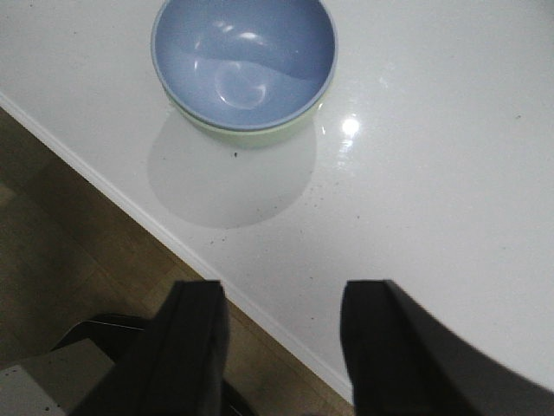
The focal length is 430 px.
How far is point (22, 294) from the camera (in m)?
1.10
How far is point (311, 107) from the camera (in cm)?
30.4
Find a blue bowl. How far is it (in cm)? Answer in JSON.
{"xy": [245, 65], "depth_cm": 37.6}
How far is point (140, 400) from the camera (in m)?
0.07
